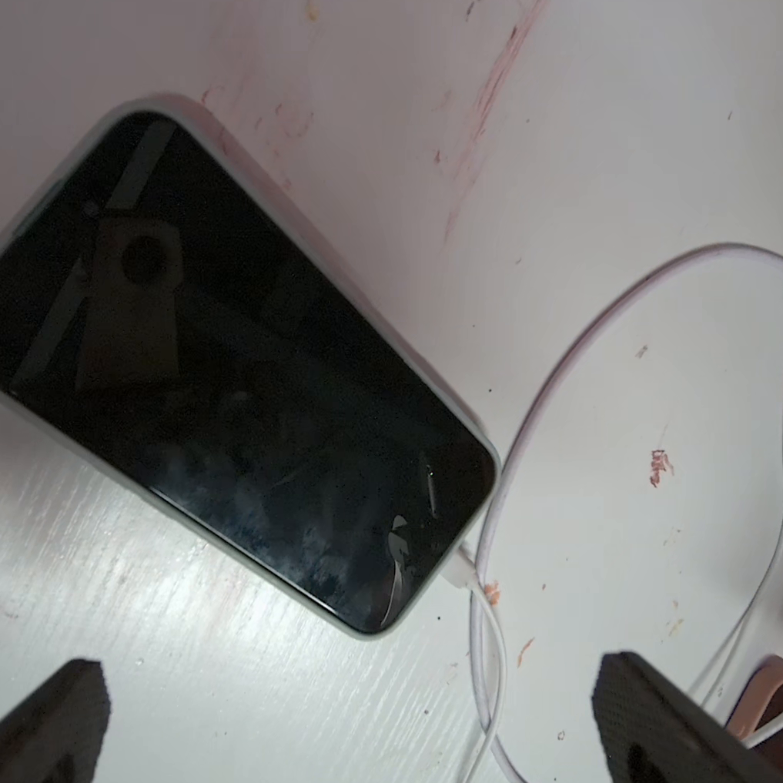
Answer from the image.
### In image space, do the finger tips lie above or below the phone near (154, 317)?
below

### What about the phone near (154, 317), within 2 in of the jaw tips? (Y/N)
N

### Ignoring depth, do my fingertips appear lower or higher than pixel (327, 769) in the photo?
higher

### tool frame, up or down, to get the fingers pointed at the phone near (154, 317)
up

